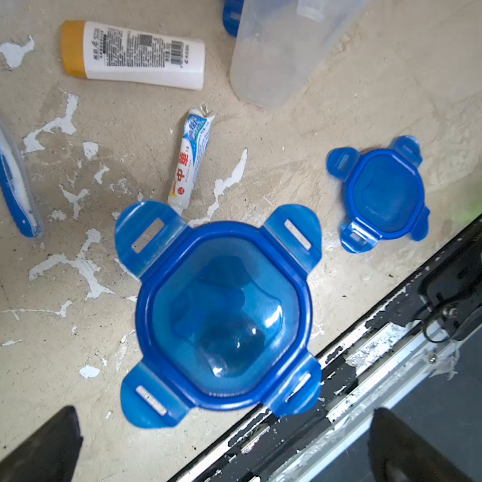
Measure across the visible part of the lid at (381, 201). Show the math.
Physical span ~ 8.3 cm
Edges: (372, 151), (389, 238)
Apparent span = sqrt((389 - 372)**2 + (238 - 151)**2) = 89 px
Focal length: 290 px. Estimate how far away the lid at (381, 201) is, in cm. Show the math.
Distance from the camera = focal length * physical span / apparent span = 290 * 8.3 / 89 = 27.0 cm
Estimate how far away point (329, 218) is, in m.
0.30
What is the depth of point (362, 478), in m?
0.31
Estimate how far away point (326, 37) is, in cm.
18.0
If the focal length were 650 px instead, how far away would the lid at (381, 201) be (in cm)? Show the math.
Distance from the camera = focal length * physical span / apparent span = 650 * 8.3 / 89 = 60.6 cm
